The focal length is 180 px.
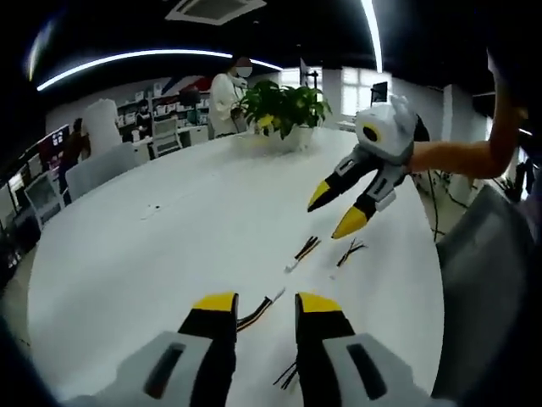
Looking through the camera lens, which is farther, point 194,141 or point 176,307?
point 194,141

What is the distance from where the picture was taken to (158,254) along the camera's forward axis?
245mm

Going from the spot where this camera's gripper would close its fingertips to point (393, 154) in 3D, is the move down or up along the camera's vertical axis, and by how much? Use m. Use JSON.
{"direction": "up", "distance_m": 0.117}

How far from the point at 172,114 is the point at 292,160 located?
4.662 meters

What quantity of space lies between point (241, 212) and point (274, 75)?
6.025 metres

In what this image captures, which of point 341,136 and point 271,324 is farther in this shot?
point 341,136

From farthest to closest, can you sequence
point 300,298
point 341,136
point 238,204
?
point 341,136
point 238,204
point 300,298

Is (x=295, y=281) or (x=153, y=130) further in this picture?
(x=153, y=130)

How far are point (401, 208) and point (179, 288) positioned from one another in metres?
0.479

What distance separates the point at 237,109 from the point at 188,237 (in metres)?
1.250

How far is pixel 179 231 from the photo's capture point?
0.297 m

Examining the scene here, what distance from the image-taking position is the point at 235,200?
1.276 feet

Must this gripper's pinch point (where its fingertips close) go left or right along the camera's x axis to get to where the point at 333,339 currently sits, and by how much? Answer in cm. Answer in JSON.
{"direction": "right", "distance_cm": 2.9}

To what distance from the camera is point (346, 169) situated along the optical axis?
0.235 meters

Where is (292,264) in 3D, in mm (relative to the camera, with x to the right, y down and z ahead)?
(30, 75, 231)

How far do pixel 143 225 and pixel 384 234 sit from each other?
0.483 meters

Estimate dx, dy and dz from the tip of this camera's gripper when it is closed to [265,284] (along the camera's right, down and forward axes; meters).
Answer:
(-0.003, 0.043, 0.085)

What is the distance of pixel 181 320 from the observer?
15.8 centimetres

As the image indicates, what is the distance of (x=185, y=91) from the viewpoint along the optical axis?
3.133m

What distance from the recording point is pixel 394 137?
15.8 cm

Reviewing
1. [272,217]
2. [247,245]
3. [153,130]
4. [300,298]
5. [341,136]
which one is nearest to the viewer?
[300,298]

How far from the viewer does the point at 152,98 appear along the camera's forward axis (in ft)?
10.395

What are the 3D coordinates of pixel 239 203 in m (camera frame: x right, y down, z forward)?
(-0.066, -0.014, 0.380)

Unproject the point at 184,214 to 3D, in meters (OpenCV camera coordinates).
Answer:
(-0.180, 0.012, 0.345)

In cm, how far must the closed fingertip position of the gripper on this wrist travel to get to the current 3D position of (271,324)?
8.1

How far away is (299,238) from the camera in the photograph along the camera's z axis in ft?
0.919

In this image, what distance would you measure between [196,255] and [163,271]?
0.193ft
